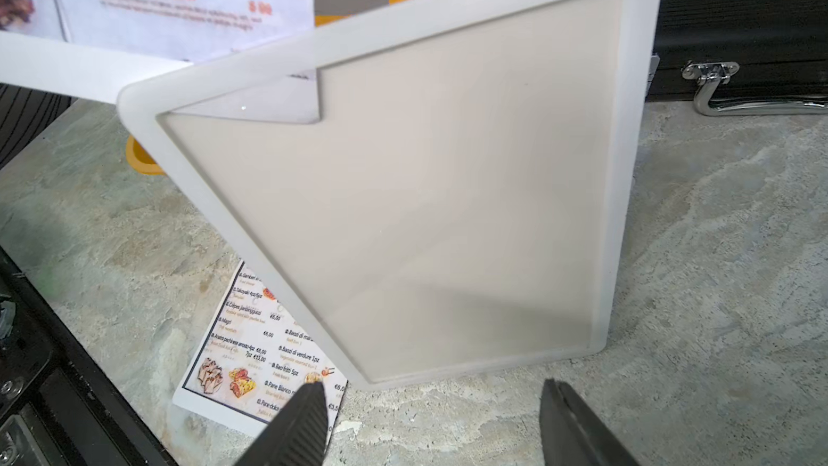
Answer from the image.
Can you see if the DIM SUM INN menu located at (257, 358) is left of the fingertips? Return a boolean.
True

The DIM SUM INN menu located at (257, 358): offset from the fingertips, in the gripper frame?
13.1 cm to the left, 14.0 cm down, 13.5 cm forward.

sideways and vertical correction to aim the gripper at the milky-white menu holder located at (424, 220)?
0.1 cm to the left, 1.4 cm up.

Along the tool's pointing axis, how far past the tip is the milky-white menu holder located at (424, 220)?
6.6 cm.

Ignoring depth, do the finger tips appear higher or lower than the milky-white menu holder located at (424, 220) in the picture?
Lower.

